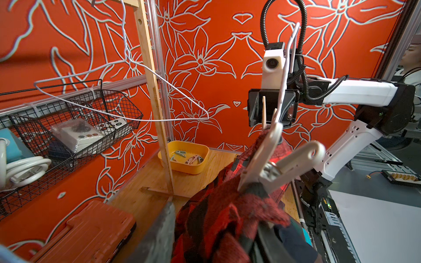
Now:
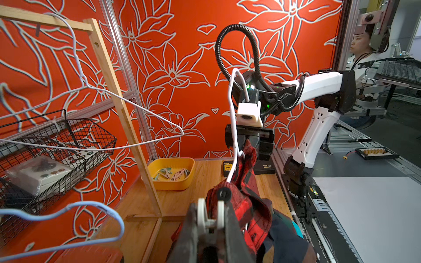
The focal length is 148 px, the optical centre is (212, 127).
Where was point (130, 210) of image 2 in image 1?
[144, 182]
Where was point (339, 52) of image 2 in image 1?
[386, 62]
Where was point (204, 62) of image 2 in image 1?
[234, 52]
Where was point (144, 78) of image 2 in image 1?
[172, 60]
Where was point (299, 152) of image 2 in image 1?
[320, 161]
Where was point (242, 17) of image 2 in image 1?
[283, 9]
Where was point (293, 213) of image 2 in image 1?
[302, 220]
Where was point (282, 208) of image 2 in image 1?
[291, 212]
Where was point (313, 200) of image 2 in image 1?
[325, 213]
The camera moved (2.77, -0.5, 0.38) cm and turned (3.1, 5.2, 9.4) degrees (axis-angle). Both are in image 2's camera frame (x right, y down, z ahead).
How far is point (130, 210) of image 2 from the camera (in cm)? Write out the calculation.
Match in image 1: (144, 182)
Lens distortion: small, but non-square pixels can throw off triangulation
Estimated depth: about 61.9 cm
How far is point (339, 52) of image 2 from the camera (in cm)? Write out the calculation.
Match in image 1: (386, 62)
Lens distortion: small, but non-square pixels can throw off triangulation
Estimated depth: about 63.6 cm
